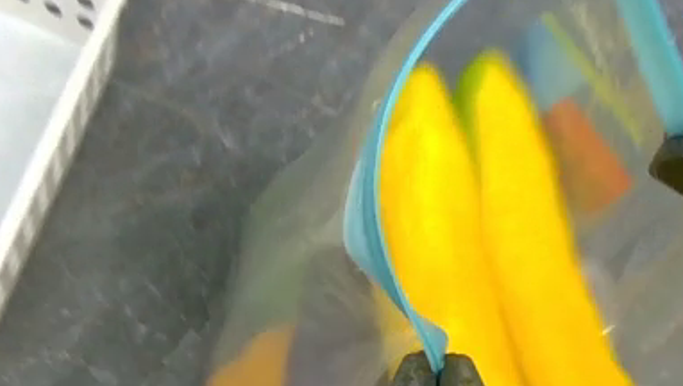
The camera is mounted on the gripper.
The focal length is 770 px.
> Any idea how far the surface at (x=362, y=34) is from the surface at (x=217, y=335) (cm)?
19.1 cm
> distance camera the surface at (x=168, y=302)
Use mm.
The surface at (x=168, y=302) sits about 374 mm away.
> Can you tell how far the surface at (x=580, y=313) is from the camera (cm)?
21.0 cm from the camera.
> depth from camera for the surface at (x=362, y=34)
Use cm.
Estimated at 45.6 cm.
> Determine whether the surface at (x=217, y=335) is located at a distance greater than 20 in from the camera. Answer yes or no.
no
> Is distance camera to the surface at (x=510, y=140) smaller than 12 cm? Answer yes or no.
no
